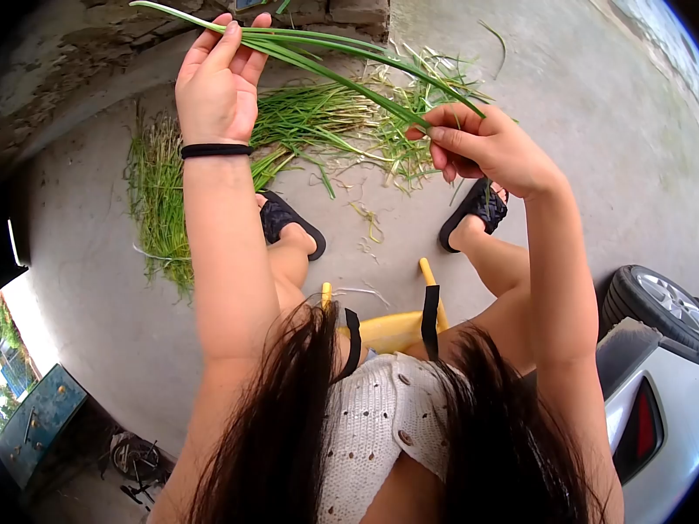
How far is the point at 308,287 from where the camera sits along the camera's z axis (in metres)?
0.816

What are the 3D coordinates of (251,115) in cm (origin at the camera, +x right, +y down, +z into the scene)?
(-7.6, -11.4, 17.5)

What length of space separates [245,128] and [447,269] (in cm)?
70.3

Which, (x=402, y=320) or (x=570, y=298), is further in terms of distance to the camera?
(x=402, y=320)

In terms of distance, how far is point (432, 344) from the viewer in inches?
17.48

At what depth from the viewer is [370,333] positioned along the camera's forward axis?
0.546 meters

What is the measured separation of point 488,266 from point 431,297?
5.98 inches

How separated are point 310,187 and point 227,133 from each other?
1.792ft

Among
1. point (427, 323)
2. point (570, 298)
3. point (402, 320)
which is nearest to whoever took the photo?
point (570, 298)

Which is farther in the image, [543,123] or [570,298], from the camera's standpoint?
[543,123]

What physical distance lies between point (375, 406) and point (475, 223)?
0.508 m

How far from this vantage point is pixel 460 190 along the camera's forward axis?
665 mm

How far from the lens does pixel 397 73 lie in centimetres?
55.0

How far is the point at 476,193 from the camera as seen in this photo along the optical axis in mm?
611

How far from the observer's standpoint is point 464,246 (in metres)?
0.567

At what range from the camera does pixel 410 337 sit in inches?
21.60

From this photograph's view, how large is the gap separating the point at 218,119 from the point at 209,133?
0.011 meters

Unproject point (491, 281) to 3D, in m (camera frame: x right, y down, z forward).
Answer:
(0.251, 0.034, 0.425)

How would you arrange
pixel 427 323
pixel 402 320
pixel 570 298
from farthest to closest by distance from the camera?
pixel 402 320
pixel 427 323
pixel 570 298

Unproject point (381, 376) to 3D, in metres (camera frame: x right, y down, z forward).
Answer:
(0.036, 0.127, 0.279)

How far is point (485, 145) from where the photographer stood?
0.176 m

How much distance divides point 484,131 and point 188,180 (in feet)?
0.769
